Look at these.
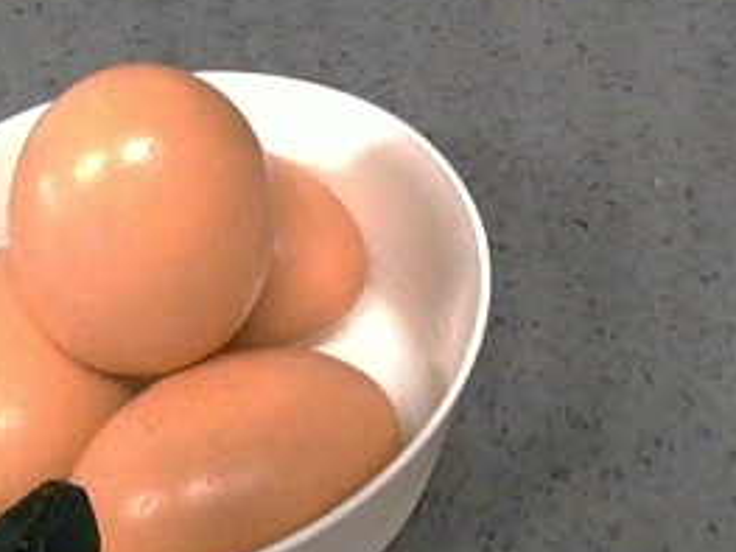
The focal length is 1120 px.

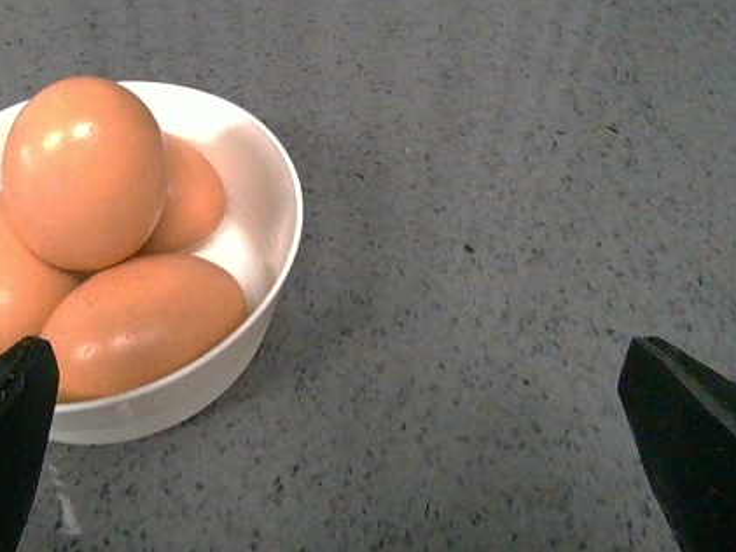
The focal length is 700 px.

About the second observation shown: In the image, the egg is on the left.
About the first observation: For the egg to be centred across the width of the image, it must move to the right.
